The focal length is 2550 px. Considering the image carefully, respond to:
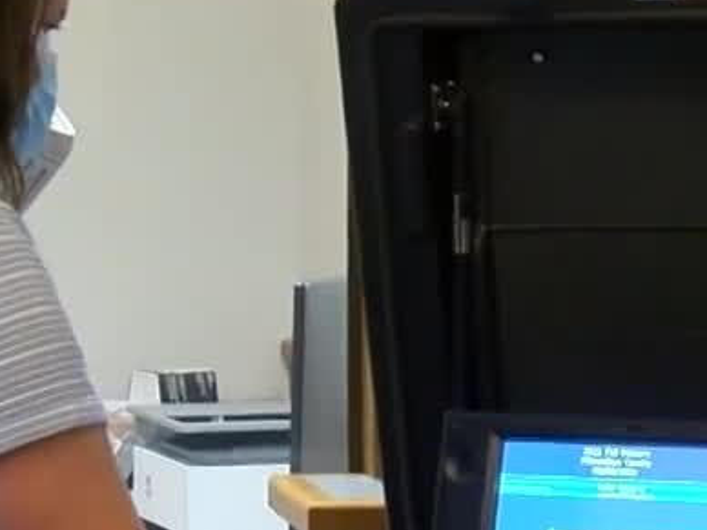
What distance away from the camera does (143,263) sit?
231 centimetres

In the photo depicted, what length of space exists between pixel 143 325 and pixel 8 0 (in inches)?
39.5

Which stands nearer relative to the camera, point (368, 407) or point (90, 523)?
point (90, 523)

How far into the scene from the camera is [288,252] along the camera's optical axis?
236 cm

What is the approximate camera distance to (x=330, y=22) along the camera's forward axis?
2386 millimetres

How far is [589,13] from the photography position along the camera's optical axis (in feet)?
5.35

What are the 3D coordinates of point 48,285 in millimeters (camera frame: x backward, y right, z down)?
(-1250, -150, 10)

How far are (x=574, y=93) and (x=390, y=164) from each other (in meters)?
0.13

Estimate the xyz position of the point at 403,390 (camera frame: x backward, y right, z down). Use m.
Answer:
(-1.76, 0.03, 0.09)

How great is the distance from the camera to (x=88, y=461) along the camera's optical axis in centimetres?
122

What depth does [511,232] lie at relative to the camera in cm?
171

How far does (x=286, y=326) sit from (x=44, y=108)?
0.76 metres

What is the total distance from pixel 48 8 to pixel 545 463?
470mm

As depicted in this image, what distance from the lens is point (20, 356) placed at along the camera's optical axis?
3.97 feet

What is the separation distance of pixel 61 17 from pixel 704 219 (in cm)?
49

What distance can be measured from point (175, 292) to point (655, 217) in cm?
71

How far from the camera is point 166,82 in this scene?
7.79 feet

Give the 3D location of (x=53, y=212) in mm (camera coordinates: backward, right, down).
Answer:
(-2313, -273, -48)

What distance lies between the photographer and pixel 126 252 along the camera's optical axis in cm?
232
